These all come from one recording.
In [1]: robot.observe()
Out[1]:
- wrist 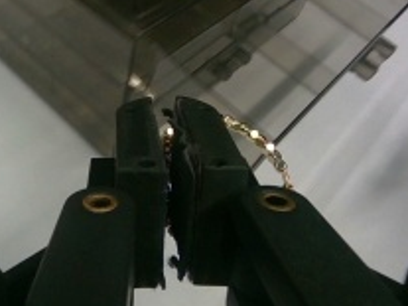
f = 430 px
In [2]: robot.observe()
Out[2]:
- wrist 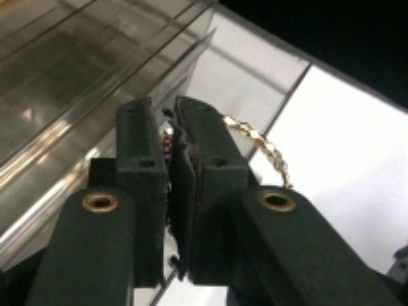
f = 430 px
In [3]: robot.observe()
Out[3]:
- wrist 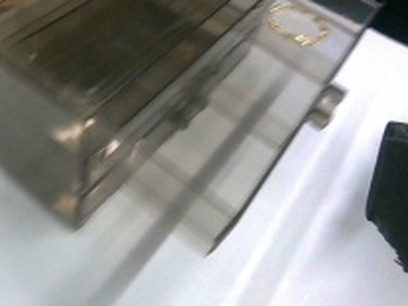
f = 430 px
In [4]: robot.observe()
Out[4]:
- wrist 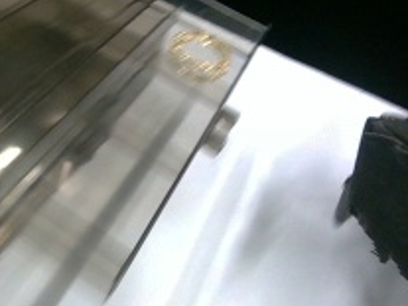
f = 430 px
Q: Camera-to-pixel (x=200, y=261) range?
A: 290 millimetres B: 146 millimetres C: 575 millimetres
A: A
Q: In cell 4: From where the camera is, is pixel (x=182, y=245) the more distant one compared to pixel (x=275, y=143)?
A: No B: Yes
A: A
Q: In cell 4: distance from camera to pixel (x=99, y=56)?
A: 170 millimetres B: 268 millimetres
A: B
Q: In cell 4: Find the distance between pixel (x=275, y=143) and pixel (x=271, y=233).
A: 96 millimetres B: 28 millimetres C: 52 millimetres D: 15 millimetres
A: A
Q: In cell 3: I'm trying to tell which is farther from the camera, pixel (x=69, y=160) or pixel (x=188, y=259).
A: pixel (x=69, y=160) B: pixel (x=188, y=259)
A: B
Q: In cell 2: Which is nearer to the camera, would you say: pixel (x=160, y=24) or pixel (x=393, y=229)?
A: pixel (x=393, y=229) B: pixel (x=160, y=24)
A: B
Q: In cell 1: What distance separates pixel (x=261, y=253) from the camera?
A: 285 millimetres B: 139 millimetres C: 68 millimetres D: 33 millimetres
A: C
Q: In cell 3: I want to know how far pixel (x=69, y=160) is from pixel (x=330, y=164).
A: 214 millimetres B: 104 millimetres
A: A
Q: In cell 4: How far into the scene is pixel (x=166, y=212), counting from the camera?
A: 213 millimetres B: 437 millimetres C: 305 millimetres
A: C
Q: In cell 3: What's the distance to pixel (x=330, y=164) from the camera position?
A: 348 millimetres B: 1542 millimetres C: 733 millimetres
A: A
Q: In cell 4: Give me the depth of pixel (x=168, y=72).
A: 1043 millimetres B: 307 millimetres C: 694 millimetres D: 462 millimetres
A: B
